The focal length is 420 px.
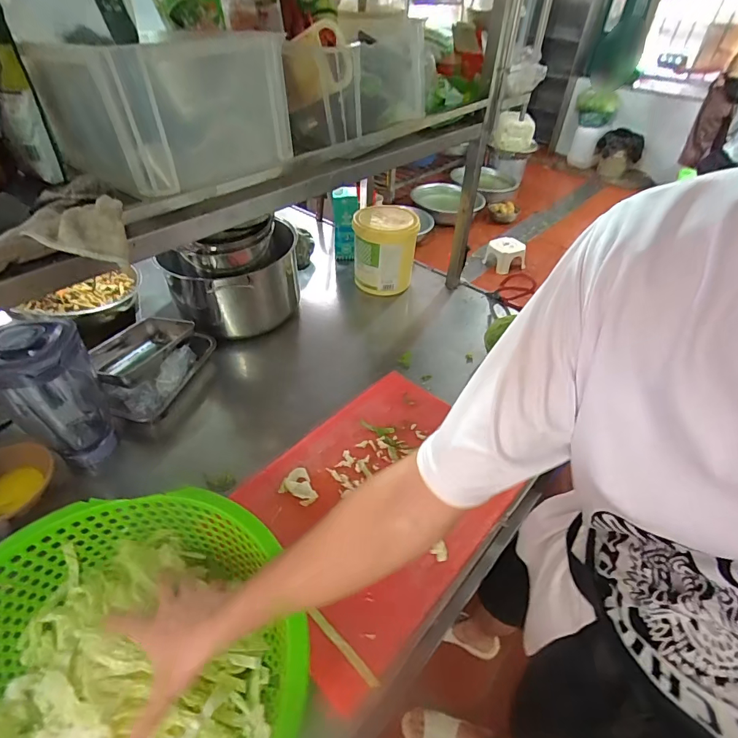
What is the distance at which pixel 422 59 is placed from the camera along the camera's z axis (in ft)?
2.99

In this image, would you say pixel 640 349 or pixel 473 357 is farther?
pixel 473 357

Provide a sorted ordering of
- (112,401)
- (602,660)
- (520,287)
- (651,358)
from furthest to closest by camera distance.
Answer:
(520,287), (112,401), (602,660), (651,358)

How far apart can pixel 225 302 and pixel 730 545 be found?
0.94 m

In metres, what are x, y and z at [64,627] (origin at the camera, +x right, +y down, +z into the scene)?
(-0.390, 0.330, 0.538)

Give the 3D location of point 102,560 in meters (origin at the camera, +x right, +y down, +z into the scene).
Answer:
(-0.383, 0.274, 0.604)

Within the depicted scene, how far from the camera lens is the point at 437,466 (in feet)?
1.06

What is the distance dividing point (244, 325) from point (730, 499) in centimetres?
98.9

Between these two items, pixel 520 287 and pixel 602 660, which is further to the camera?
pixel 520 287

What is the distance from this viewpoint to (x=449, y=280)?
1.32 meters

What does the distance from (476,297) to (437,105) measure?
53.0 cm

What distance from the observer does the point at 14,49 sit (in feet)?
1.74

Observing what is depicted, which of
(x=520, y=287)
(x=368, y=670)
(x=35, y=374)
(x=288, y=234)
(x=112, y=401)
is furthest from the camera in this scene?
(x=520, y=287)

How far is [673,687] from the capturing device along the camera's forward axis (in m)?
0.35

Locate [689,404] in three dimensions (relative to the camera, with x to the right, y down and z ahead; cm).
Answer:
(17.6, 2.0, 23.2)

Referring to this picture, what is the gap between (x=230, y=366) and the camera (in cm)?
105.4

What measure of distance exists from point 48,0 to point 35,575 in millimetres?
854

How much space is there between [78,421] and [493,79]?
1181mm

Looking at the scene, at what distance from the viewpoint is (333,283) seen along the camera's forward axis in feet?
4.33

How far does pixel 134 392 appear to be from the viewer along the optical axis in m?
0.88

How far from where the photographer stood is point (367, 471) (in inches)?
30.08

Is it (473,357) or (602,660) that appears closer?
(602,660)

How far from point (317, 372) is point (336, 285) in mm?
400
